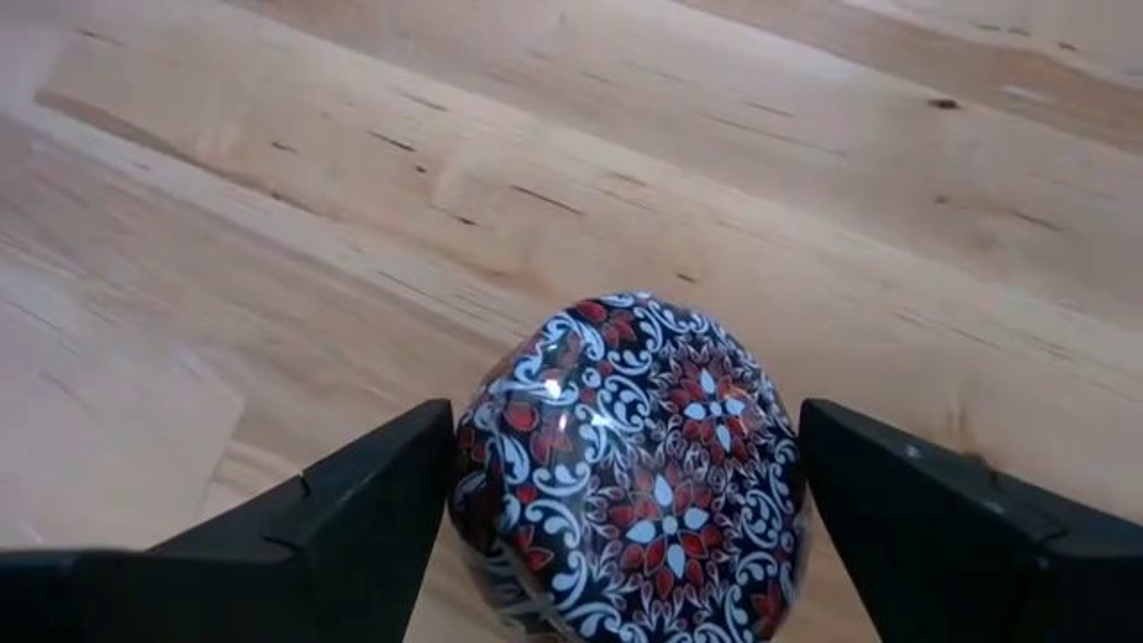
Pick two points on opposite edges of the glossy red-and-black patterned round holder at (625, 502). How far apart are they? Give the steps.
Real size ≈ 5.9 cm
Edge pixels: (454, 467), (799, 467)
Size in pixels = 799 − 454 = 345 px
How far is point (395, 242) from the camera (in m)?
0.150
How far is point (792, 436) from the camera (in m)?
0.105
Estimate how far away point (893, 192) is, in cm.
14.4
